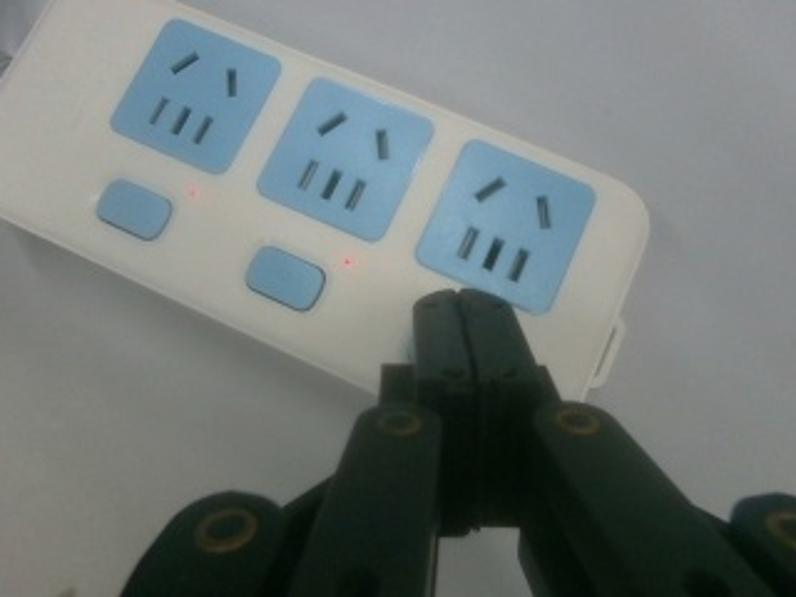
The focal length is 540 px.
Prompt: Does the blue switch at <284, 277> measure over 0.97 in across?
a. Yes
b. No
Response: b.

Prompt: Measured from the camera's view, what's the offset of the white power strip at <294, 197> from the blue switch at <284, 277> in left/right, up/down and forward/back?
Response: 0.1 in right, 0.8 in up, 0.1 in forward.

